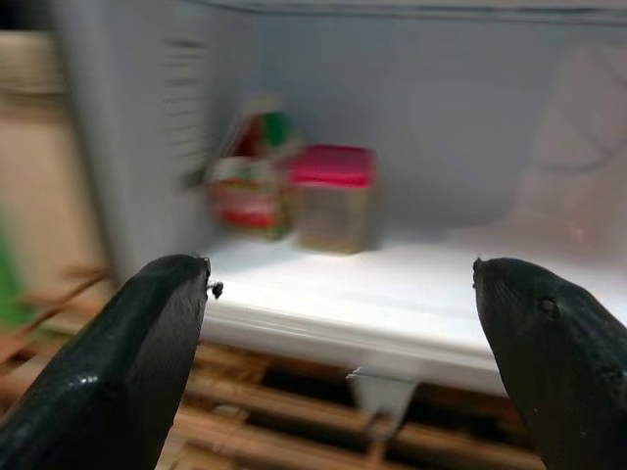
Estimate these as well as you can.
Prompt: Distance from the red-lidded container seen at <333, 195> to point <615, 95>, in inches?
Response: 9.4 inches

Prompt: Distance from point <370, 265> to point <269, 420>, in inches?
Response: 5.0 inches

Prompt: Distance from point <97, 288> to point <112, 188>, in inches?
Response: 5.3 inches

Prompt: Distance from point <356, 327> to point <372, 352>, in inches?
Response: 0.7 inches

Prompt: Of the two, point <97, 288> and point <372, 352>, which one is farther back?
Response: Point <97, 288>

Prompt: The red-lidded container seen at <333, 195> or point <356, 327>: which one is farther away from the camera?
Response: The red-lidded container seen at <333, 195>

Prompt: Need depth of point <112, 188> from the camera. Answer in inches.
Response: 9.2 inches

